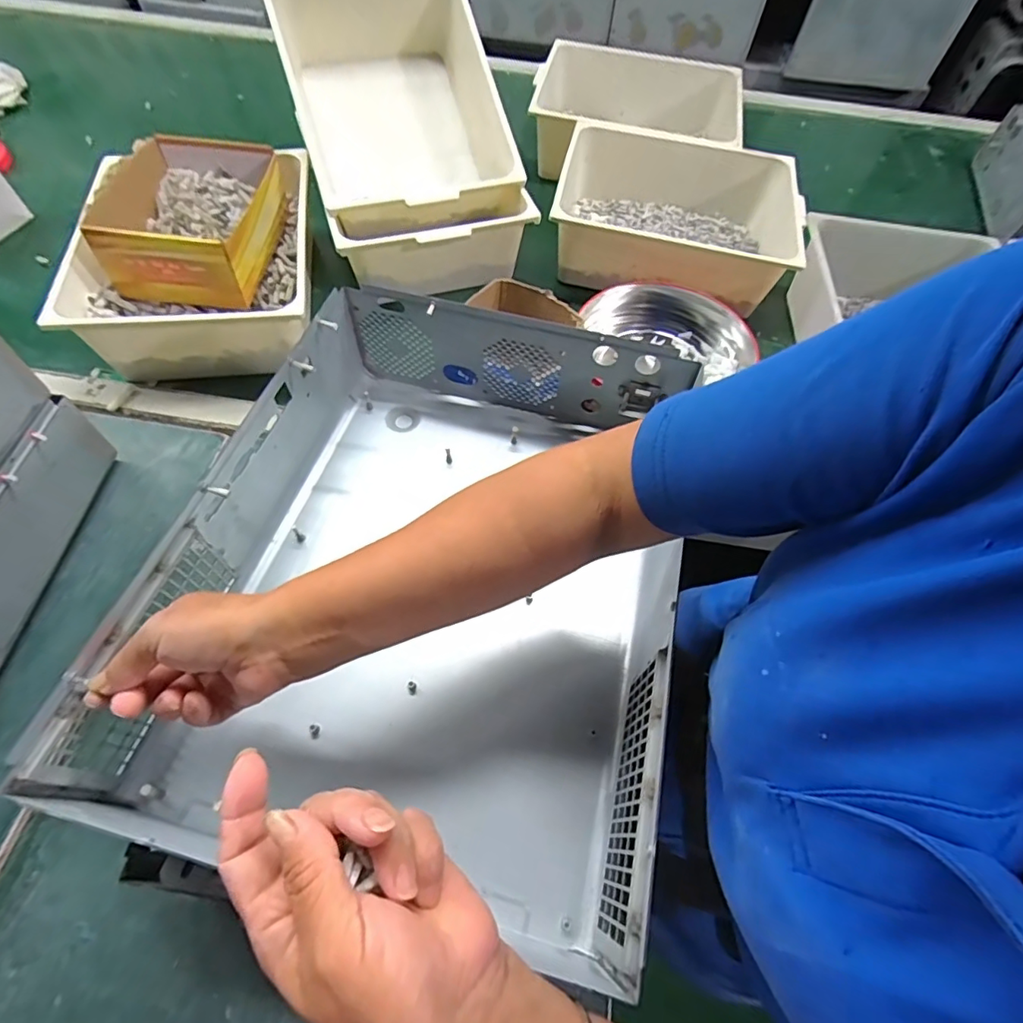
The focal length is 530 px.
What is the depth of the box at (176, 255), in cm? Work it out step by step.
Edges: (81, 222), (283, 222)
Physical size ~ 27.6 cm
Apparent size = 283 - 81 = 202 px
Depth = focal length * physical size / apparent size = 530 * 27.6 / 202 = 72.4 cm
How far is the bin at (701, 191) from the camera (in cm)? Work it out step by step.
Edges: (553, 197), (804, 243)
Physical size ~ 40.8 cm
Apparent size = sqrt((804 - 553)**2 + (243 - 197)**2) = 255 px
Depth = focal length * physical size / apparent size = 530 * 40.8 / 255 = 84.8 cm
